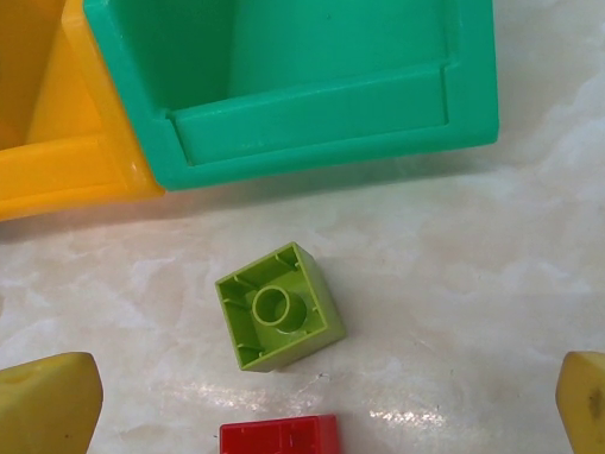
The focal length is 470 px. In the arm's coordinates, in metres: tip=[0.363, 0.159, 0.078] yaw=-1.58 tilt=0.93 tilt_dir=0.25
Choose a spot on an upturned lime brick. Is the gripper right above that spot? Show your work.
Upturned lime brick: at (279, 307)
Where the gripper would land: (395, 391)
Offset right in the image ≈ -0.036 m
Offset up in the image ≈ 0.027 m
Image right, in the arm's axes = (cos(yaw), sin(yaw)) = (cos(-1.58), sin(-1.58)) = (-0.009, -1.000)
Image up, in the arm's axes = (-sin(yaw), cos(yaw)) = (1.000, -0.009)
Move = offset right × image right + offset up × image up = -0.036 × (-0.009, -1.000) + 0.027 × (1.000, -0.009) = (0.027, 0.036) m
Target = tip + move = (0.363, 0.159) + (0.027, 0.036) = (0.390, 0.195) m
Length of the move = √(0.027² + 0.036²) = 0.045 m
Lined up (within 0.02 m)? 0.045 ≥ 0.02, so no
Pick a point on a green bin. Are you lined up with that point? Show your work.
Green bin: at (302, 41)
Where the gripper would land: (395, 391)
Offset right in the image ≈ -0.032 m
Offset up in the image ≈ 0.152 m
Image right, in the arm's axes = (cos(yaw), sin(yaw)) = (cos(-1.58), sin(-1.58)) = (-0.009, -1.000)
Image up, in the arm's axes = (-sin(yaw), cos(yaw)) = (1.000, -0.009)
Move = offset right × image right + offset up × image up = -0.032 × (-0.009, -1.000) + 0.152 × (1.000, -0.009) = (0.152, 0.031) m
Target = tip + move = (0.363, 0.159) + (0.152, 0.031) = (0.515, 0.190) m
Length of the move = √(0.152² + 0.031²) = 0.155 m
Lined up (within 0.02 m)? 0.155 ≥ 0.02, so no
